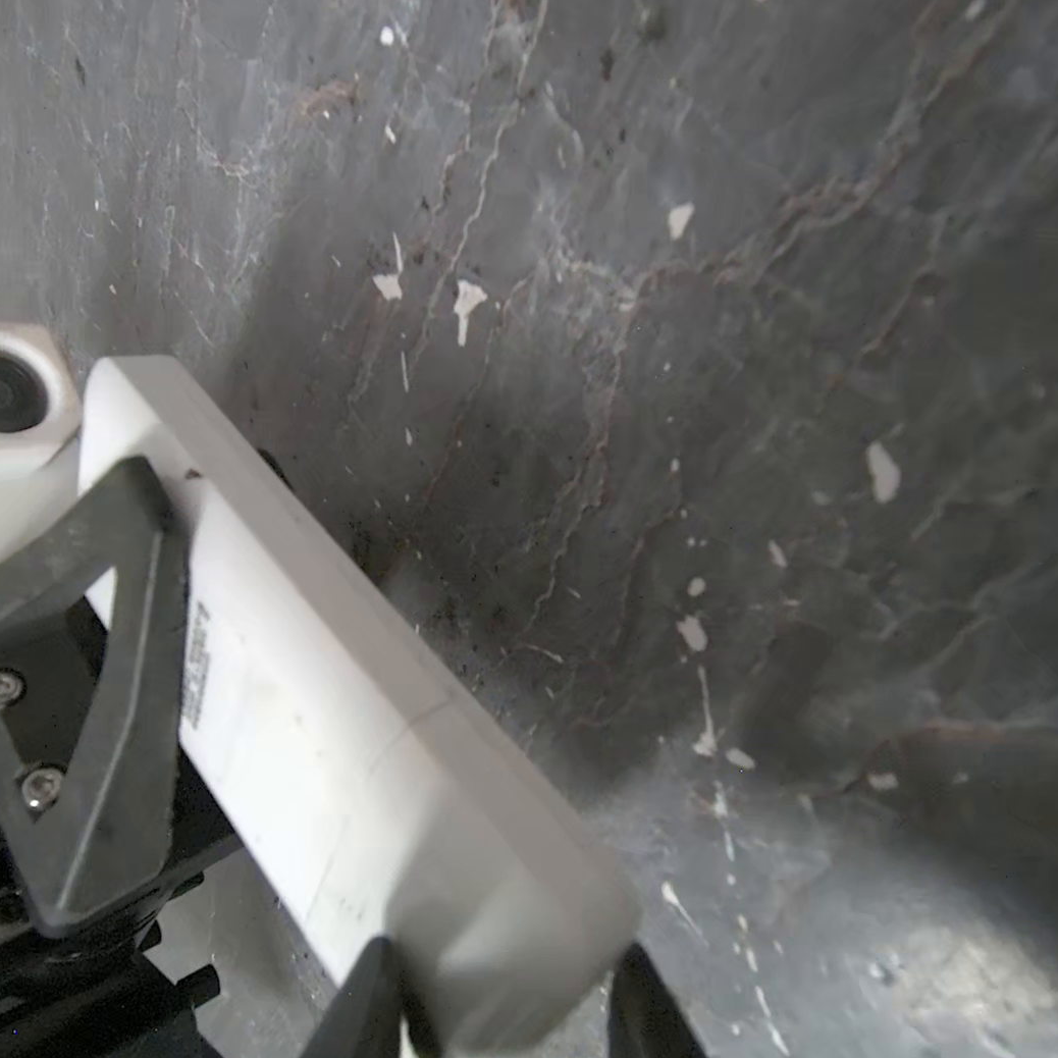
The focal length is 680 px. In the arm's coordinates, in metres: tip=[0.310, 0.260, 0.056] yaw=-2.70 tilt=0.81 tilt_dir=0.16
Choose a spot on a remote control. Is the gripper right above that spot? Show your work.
Remote control: at (332, 728)
Going straight down, the gripper lands at: (670, 830)
Gap right in the image ~ -0.021 m
Gap up in the image ~ 0.031 m
Image right, in the arm's axes = (cos(yaw), sin(yaw)) = (cos(-2.70), sin(-2.70)) = (-0.904, -0.427)
Image up, in the arm's axes = (-sin(yaw), cos(yaw)) = (0.427, -0.904)
Move = gap right * image right + gap up * image up = -0.021 * (-0.904, -0.427) + 0.031 * (0.427, -0.904) = (0.032, -0.019) m
New position = tip + move = (0.310, 0.260) + (0.032, -0.019) = (0.342, 0.241) m
Length of the move = sqrt(0.032**2 + (-0.019)**2) = 0.037 m
Lined up (within 0.02 m)? 0.037 >= 0.02, so no
